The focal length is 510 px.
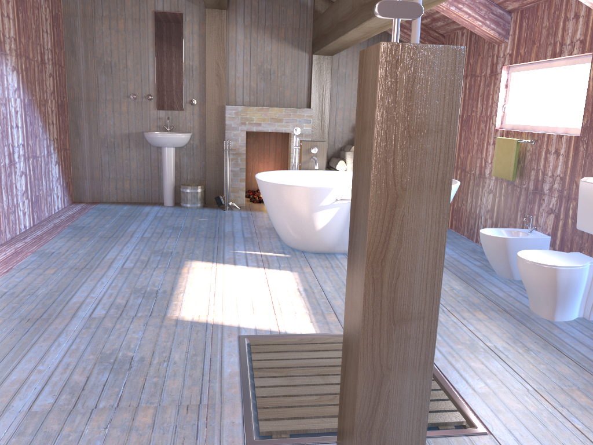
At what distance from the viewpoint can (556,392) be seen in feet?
8.08

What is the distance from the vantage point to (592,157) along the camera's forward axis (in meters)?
3.61

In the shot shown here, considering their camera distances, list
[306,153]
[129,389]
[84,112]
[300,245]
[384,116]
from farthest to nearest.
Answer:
[84,112]
[306,153]
[300,245]
[129,389]
[384,116]

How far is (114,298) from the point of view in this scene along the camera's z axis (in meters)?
3.44

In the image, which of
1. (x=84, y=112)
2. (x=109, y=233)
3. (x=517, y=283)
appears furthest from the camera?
(x=84, y=112)

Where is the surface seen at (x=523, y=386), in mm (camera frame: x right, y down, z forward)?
(1109, 801, 2506)

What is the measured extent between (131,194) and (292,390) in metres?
5.07

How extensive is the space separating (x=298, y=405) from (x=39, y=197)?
4434 mm

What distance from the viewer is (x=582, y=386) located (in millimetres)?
2525

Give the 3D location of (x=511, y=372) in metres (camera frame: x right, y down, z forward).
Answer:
(1.11, 0.77, 2.64)

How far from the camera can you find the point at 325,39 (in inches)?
226

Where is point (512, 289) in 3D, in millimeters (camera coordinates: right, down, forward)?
(1650, 510, 3917)

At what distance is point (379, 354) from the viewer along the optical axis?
168cm

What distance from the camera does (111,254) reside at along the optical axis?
4.44 meters

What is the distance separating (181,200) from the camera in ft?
21.6

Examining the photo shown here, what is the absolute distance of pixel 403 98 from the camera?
1506 mm

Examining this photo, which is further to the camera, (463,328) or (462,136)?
(462,136)

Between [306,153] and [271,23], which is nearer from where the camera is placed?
[306,153]

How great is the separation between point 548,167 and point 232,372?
3054 mm

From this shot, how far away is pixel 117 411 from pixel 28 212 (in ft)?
12.3

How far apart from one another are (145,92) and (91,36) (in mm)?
912

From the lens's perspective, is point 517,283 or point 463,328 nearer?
point 463,328

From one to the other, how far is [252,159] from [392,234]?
6.65m
